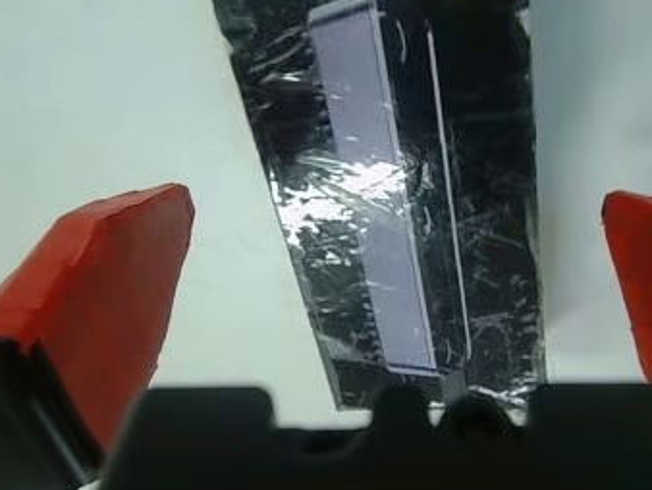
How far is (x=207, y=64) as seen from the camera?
0.155 meters

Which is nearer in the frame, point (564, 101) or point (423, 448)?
point (423, 448)

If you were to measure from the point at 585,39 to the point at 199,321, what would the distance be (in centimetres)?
14.8

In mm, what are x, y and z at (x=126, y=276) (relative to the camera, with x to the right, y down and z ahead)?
(-33, 5, 103)

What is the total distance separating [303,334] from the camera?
196mm

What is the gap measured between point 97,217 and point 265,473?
0.062 m

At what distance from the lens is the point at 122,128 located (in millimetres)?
172

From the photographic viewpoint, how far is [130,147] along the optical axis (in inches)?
6.88

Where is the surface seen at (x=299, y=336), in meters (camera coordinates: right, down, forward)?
(-0.009, 0.031, 0.197)

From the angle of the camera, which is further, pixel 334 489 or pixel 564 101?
pixel 564 101

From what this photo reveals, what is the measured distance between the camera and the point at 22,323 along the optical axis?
79 mm

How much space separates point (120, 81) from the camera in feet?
0.540

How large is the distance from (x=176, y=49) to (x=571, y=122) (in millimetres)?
102

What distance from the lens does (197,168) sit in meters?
0.173

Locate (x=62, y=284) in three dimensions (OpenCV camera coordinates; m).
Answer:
(-0.037, 0.006, 0.087)

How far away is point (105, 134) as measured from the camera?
6.88 inches

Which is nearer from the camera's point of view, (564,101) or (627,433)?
(627,433)

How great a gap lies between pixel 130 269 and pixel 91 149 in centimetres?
8.7

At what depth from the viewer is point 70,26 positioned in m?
0.160

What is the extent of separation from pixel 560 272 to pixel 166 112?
11.9 cm

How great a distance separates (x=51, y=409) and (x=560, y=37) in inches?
4.85
